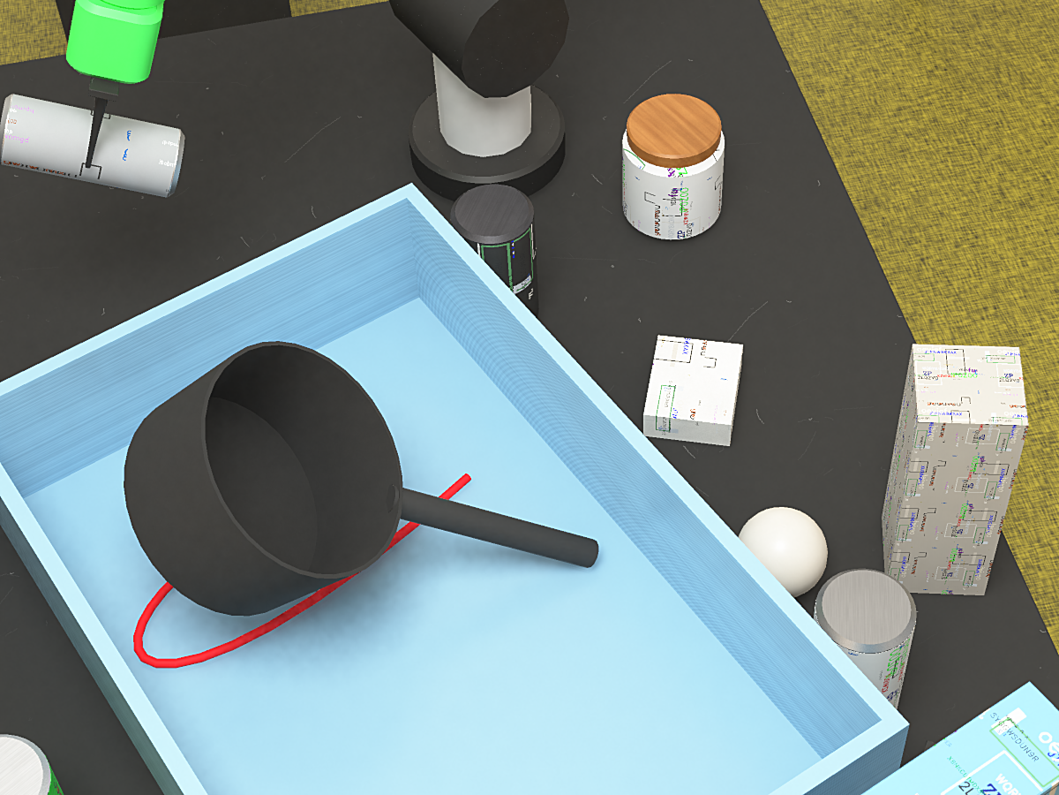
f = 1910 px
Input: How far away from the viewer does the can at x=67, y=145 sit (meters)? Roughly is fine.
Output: 1.4
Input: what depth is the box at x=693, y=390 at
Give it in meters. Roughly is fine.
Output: 1.5
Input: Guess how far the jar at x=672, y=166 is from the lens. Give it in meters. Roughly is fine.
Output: 1.6
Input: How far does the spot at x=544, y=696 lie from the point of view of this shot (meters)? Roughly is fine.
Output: 1.4
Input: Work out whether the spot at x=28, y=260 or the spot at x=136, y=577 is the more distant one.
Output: spot at x=28, y=260
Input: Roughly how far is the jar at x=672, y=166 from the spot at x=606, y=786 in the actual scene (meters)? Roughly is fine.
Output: 0.5
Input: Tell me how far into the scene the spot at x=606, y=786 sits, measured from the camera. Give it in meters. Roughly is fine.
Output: 1.3
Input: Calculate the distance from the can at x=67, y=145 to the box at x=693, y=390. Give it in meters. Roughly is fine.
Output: 0.5
